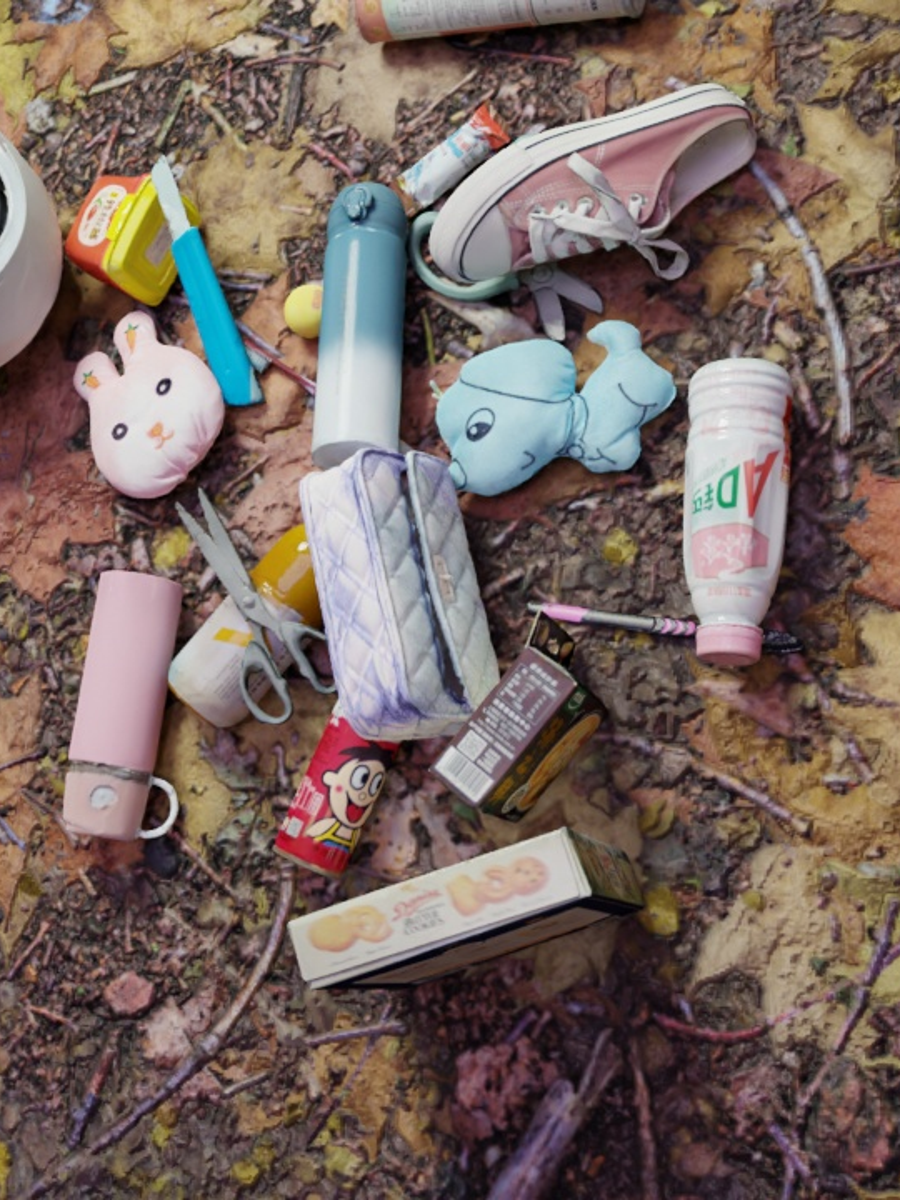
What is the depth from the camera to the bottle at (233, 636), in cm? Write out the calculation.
Opposite edges: (221, 520), (221, 728)
Actual size across the line of sight ≈ 15.3 cm
Size in pixels = 728 - 520 = 208 px
Focal length ≈ 1530 px
Distance from the camera = focal length × actual size / size in pixels = 1530 × 15.3 / 208 = 112.5 cm
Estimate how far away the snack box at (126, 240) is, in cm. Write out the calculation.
Opposite edges: (147, 174), (147, 305)
Actual size across the line of sight ≈ 10.6 cm
Size in pixels = 305 - 174 = 131 px
Distance from the camera = focal length × actual size / size in pixels = 1530 × 10.6 / 131 = 123.8 cm
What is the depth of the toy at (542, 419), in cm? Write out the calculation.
Opposite edges: (442, 437), (674, 382)
Actual size across the line of sight ≈ 16.9 cm
Size in pixels = √((674 - 442)² + (437 - 382)²) = 238 px
Distance from the camera = focal length × actual size / size in pixels = 1530 × 16.9 / 238 = 108.6 cm
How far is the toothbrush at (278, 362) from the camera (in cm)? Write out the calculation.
Opposite edges: (238, 326), (407, 451)
Actual size across the line of sight ≈ 16.1 cm
Size in pixels = √((407 - 238)² + (451 - 326)²) = 210 px
Distance from the camera = focal length × actual size / size in pixels = 1530 × 16.1 / 210 = 117.3 cm
